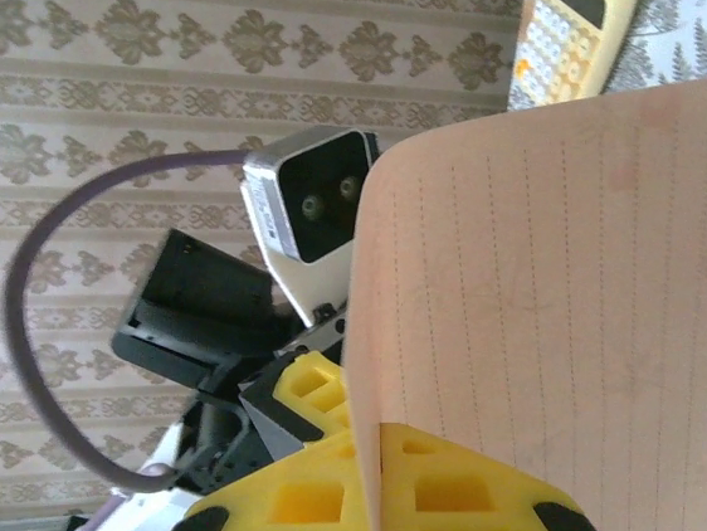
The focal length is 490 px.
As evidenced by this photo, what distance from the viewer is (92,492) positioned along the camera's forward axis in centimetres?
75.6

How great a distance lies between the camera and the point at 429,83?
2.008 feet

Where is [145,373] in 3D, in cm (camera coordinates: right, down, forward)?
(-29.1, 15.0, 69.8)

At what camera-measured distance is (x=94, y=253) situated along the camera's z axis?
2.070 ft

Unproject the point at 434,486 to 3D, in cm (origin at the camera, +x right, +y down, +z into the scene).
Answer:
(1.2, 3.2, 7.2)

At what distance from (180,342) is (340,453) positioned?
0.17 meters

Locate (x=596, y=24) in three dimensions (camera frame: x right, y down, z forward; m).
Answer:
(0.186, -0.184, 0.362)

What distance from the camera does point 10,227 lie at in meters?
0.61

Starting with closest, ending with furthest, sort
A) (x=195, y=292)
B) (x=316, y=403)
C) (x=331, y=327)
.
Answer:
(x=316, y=403) → (x=331, y=327) → (x=195, y=292)

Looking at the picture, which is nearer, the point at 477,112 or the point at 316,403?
the point at 316,403

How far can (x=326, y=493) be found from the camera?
72 millimetres

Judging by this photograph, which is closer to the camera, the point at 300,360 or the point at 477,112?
the point at 300,360

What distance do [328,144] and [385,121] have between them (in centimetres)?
47.1

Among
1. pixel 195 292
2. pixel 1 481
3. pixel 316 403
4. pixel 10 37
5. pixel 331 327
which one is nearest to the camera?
pixel 316 403

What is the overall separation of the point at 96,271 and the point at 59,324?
3.60 inches

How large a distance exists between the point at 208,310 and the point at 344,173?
10.1 centimetres

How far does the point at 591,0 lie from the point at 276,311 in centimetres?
33.8

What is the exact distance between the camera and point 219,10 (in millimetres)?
555

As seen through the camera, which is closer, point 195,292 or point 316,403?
point 316,403

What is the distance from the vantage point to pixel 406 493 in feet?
0.22

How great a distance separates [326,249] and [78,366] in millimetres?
631

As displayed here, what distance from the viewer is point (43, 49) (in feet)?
1.79

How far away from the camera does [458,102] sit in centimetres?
62.4
